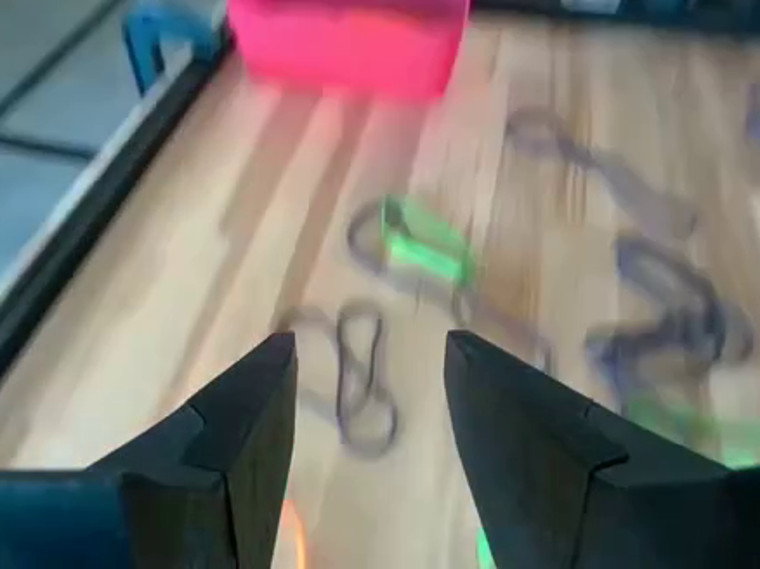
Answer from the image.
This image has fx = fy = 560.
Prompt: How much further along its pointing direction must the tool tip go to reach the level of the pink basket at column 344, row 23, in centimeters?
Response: 37.5 centimeters from the fingertips.

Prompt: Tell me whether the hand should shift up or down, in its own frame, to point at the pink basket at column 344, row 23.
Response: Go up.

